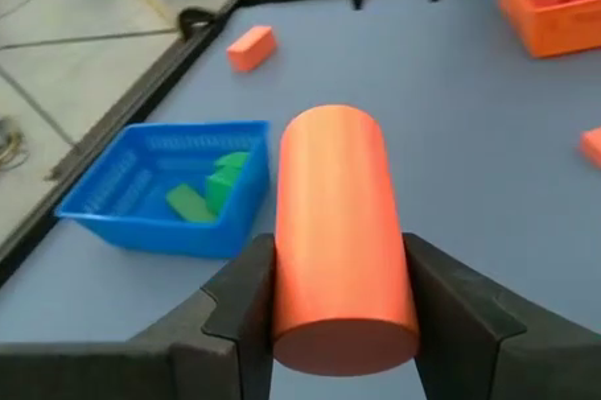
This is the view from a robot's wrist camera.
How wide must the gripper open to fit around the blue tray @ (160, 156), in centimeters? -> 16.2 cm, roughly.
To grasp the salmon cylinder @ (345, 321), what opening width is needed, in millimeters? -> My estimate is 28 mm.
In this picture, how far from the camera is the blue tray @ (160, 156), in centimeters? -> The blue tray @ (160, 156) sits about 41.6 cm away.
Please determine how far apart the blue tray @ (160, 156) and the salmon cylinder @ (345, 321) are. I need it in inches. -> I get 14.5 in.
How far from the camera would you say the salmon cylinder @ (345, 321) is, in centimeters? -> It's 8.0 cm away.
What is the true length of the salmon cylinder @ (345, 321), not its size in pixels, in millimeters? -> Approximately 69 mm.
